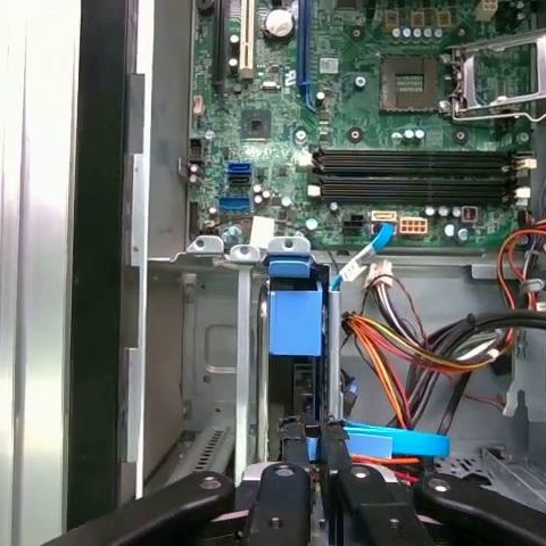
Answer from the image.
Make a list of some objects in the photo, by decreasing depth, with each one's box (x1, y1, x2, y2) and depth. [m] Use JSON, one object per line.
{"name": "green motherboard", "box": [188, 0, 533, 251], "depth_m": 0.329}
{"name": "blue plastic latch", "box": [268, 283, 323, 357], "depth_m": 0.184}
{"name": "blue plastic latch", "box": [268, 256, 311, 279], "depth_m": 0.180}

